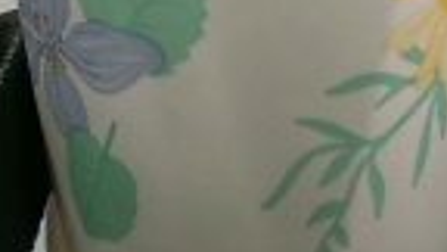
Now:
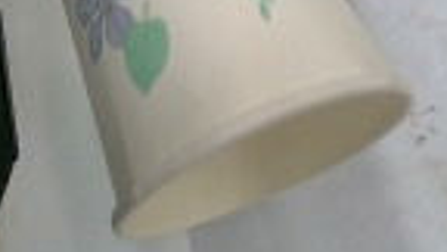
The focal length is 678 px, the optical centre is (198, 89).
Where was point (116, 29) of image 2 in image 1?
moved
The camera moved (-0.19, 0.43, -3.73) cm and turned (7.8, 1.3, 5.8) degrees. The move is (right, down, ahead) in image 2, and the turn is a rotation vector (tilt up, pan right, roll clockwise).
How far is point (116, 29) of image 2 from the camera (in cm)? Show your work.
Same point in image 1: it moved, so can't triangulate
Depth by eye ≈ 13.5 cm
